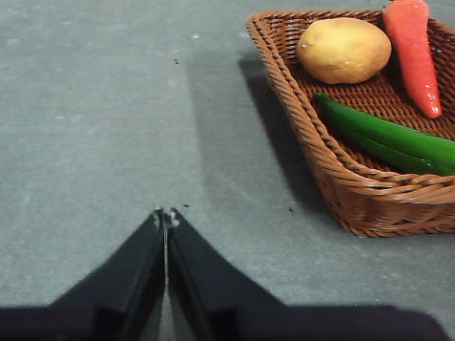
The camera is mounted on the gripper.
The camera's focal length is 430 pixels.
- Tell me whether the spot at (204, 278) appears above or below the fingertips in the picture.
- In the picture, the spot at (204, 278) is below the fingertips.
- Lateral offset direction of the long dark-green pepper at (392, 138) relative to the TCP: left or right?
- Right, no doubt.
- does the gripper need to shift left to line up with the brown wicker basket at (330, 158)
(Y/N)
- N
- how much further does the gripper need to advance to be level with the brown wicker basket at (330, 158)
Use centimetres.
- Around 11.8 centimetres to go.
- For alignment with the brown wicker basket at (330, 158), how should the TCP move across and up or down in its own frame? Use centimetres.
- Aligning the claw with the brown wicker basket at (330, 158) in gripper coordinates takes 9.6 centimetres right and 2.9 centimetres down.
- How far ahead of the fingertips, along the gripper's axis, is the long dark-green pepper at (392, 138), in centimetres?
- 17.5 centimetres from the fingertips.
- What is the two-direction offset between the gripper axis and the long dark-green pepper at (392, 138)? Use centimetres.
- The gripper should go 16.2 centimetres right and 3.9 centimetres down.
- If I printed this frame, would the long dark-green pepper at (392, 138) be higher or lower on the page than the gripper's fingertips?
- The long dark-green pepper at (392, 138) is higher in the frame.
